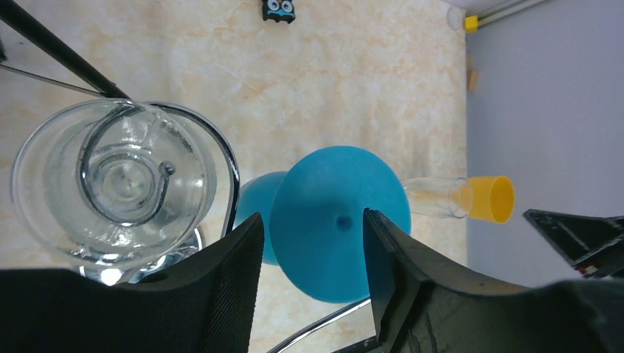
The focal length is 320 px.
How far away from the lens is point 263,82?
48.6 cm

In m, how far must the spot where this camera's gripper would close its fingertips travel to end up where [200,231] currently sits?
0.336

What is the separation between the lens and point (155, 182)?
0.362 ft

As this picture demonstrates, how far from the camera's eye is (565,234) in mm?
382

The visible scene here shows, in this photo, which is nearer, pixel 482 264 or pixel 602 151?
pixel 602 151

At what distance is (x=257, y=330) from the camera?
19.23 inches

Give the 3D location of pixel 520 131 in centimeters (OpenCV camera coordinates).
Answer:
(47.2, -10.5, 73.2)

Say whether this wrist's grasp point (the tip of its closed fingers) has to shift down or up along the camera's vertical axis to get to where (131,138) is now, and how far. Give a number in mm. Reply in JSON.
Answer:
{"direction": "up", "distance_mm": 32}

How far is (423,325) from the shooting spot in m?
0.066

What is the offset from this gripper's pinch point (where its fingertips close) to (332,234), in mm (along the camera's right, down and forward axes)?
(8, 9, 5)

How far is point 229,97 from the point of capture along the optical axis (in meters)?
0.458

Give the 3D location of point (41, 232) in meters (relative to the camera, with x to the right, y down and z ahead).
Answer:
(-0.085, 0.017, 0.097)

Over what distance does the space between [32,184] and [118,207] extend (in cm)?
2.4

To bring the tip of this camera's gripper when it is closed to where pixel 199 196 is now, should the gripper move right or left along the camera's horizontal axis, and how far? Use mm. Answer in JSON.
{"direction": "left", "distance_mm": 44}

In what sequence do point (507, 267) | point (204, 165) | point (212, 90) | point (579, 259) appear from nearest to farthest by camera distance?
point (204, 165) → point (579, 259) → point (212, 90) → point (507, 267)

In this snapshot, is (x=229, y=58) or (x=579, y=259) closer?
(x=579, y=259)

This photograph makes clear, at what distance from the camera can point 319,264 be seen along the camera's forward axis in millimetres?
149

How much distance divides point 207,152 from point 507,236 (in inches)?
32.73

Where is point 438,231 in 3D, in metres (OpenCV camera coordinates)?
(0.273, 0.124, 0.717)

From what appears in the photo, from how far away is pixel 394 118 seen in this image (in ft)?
2.085

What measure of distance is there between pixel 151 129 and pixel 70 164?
0.027 m

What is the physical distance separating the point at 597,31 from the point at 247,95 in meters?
0.679

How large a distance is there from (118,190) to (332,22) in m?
0.530

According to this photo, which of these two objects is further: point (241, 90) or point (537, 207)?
point (537, 207)

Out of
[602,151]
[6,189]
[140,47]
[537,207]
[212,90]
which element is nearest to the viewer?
[6,189]

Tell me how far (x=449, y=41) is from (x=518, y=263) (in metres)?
0.545

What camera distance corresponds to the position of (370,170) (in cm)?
16.3
